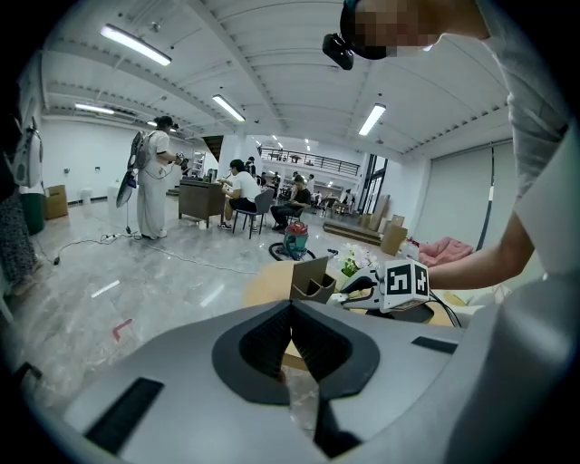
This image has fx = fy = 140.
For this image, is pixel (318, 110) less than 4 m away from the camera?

Yes.

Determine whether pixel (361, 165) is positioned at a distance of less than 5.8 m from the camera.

Yes.

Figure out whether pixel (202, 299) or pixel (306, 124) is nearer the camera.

Pixel (202, 299).

